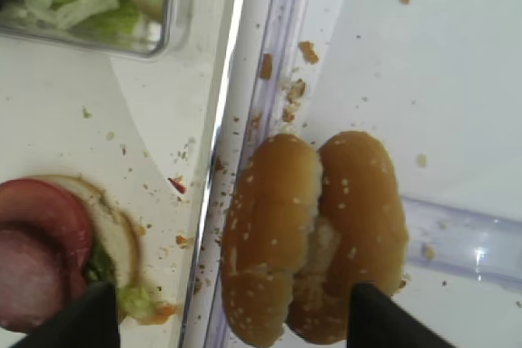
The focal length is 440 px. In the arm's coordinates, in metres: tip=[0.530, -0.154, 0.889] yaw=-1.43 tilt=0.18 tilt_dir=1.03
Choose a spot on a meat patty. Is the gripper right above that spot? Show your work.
Meat patty: pixel (18, 273)
Spot straight below the gripper: (245, 269)
Error right in the picture ≈ -0.115 m
Error up in the picture ≈ -0.031 m
Picture right, in the arm's axes = (cos(yaw), sin(yaw)) = (cos(-1.43), sin(-1.43)) = (0.140, -0.990)
Picture up, in the arm's axes = (-sin(yaw), cos(yaw)) = (0.990, 0.140)
Move = error right · picture right + error up · picture up = -0.115 · (0.140, -0.990) + (-0.031) · (0.990, 0.140) = (-0.047, 0.110) m
New position = tip + move = (0.530, -0.154) + (-0.047, 0.110) = (0.483, -0.044) m
Length of the move = √((-0.047)² + 0.110²) = 0.120 m
Lined up (within 0.02 m)? 0.120 ≥ 0.02, so no
